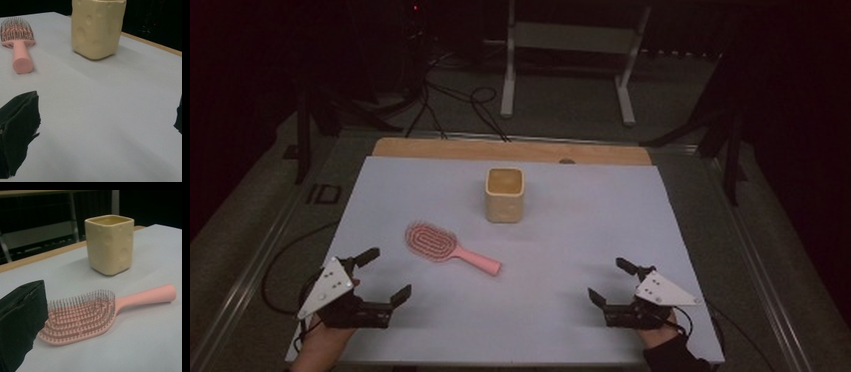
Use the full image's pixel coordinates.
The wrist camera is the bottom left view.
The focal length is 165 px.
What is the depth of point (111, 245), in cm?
31.8
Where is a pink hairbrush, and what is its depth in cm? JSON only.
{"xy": [95, 311], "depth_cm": 25.1}
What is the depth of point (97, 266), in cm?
36.5
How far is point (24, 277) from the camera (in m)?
0.37
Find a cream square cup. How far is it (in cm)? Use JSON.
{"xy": [109, 244], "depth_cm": 31.7}
